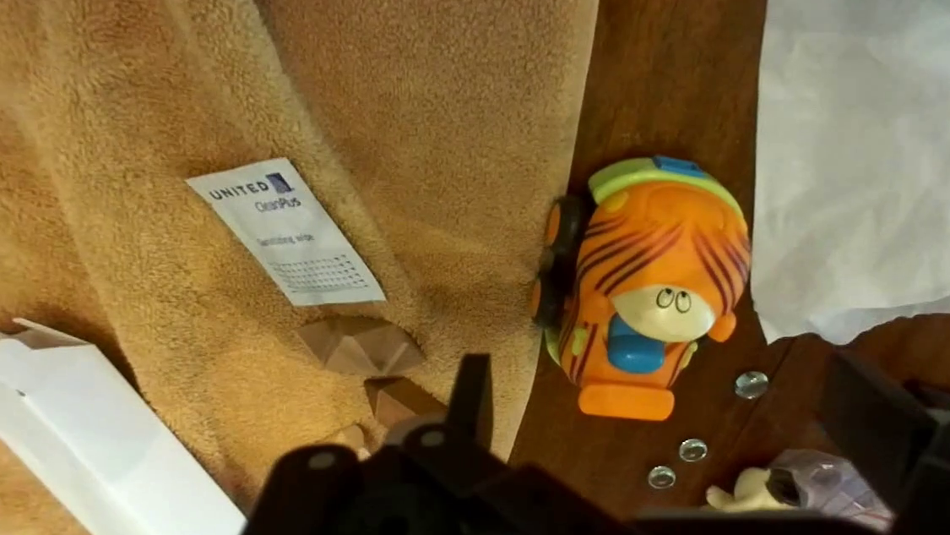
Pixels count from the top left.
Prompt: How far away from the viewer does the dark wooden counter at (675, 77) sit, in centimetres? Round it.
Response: It's about 27 centimetres away.

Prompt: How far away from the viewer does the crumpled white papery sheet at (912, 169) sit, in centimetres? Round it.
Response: It's about 29 centimetres away.

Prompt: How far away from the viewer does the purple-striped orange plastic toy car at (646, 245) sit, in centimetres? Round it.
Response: It's about 26 centimetres away.

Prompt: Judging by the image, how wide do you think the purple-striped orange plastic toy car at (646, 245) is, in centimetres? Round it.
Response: Somewhere near 10 centimetres.

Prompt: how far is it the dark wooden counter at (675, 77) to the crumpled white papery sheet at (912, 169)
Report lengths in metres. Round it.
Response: About 0.12 metres, straight-line.

